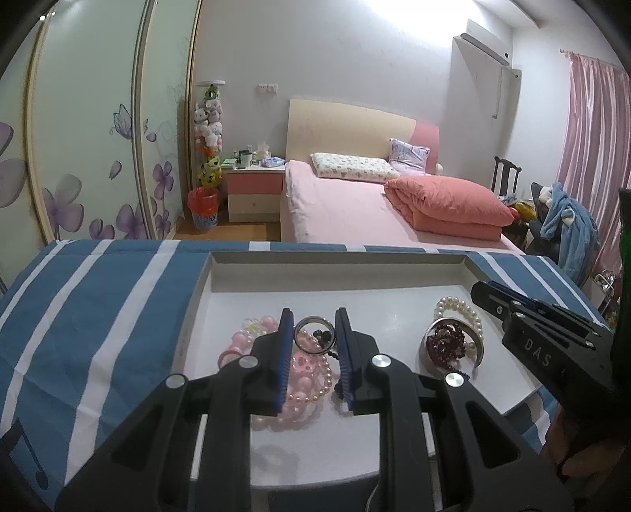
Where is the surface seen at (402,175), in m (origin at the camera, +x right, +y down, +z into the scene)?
(0.712, -0.667, 1.817)

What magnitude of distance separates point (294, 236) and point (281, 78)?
1.52m

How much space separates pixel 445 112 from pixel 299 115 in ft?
4.99

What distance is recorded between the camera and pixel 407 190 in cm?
123.8

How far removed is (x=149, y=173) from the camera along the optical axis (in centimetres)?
118.3

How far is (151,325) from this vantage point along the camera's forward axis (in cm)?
18.0

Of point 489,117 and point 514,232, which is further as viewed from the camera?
point 489,117

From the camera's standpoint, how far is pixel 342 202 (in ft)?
4.33

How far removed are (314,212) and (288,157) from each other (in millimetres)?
1026

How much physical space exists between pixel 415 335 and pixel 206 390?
19.8 centimetres

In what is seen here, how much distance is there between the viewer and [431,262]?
11.18 inches

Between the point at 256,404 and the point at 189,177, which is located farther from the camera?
the point at 189,177

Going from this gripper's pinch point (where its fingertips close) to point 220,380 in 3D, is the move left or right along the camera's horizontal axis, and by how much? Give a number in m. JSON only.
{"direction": "left", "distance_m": 0.028}

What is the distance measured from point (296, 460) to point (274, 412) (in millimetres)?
93

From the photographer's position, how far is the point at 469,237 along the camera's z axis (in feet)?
3.79

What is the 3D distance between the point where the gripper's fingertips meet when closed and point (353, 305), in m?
0.12

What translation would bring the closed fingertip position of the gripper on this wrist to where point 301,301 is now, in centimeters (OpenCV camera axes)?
(-1.3, 0.9, 10.4)

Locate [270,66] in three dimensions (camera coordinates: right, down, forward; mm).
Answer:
(-374, -1596, 1545)

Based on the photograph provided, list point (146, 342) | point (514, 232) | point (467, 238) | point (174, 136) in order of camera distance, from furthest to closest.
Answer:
point (514, 232)
point (174, 136)
point (467, 238)
point (146, 342)

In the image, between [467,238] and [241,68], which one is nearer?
[467,238]

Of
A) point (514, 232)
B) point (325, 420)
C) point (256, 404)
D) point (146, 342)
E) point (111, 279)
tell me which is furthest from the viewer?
point (514, 232)

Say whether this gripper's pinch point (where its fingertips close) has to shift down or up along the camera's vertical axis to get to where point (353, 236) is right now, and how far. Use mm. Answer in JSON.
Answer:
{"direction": "up", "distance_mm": 124}

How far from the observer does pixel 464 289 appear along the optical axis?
0.28 metres

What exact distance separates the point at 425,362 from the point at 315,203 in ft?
3.80

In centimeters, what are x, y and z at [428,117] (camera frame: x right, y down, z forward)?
(113.8, -139.0, 193.7)

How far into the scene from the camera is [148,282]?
0.741 feet

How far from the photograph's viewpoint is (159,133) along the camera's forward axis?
4.016 ft
